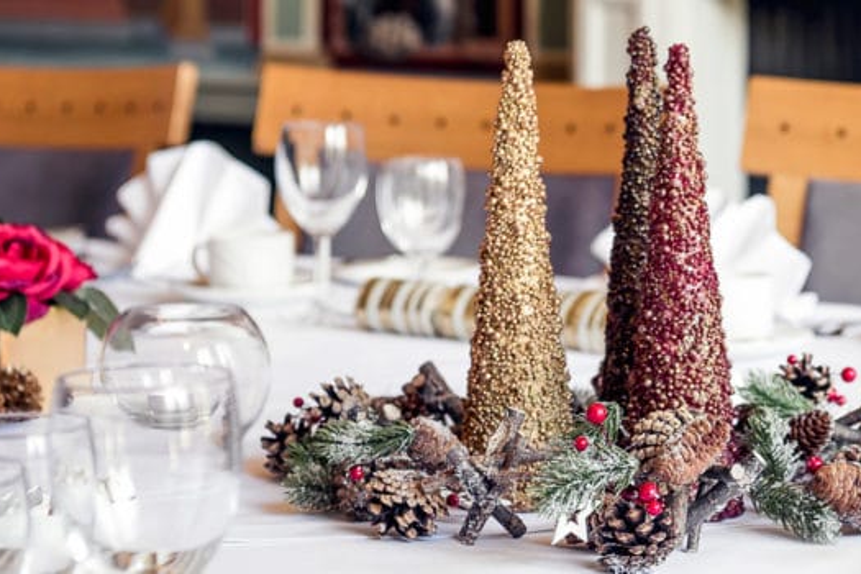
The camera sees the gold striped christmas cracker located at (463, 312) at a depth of 3.0 m.
